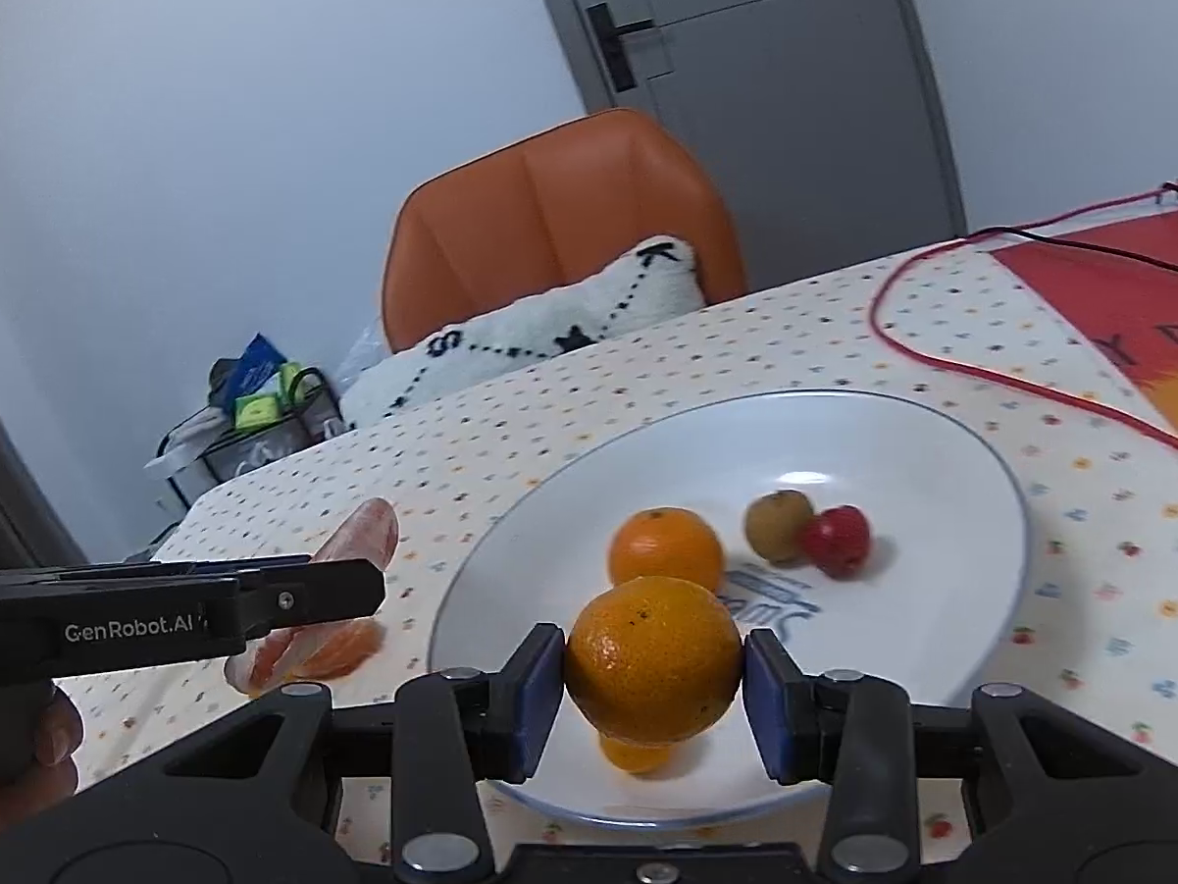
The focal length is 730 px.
width (the small red fruit @ (x=835, y=539)) - 0.025 m
the white plate @ (x=933, y=600) vs the brown fruit @ (x=775, y=521) nearer camera - the white plate
